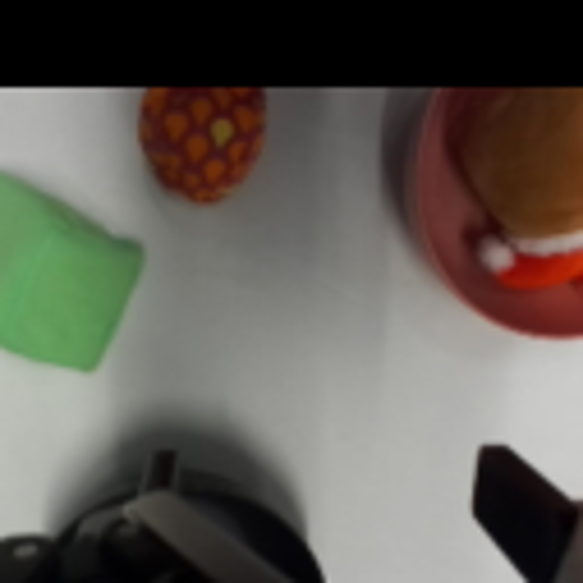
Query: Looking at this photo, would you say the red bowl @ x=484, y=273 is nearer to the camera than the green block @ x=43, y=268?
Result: no
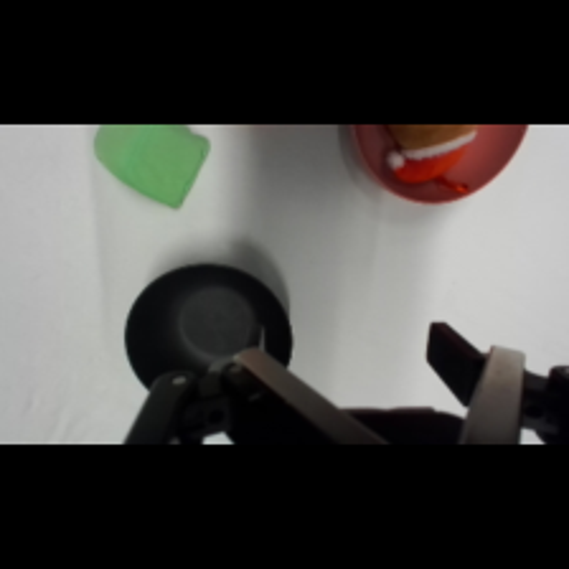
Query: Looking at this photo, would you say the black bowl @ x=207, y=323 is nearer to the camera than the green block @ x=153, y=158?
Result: no
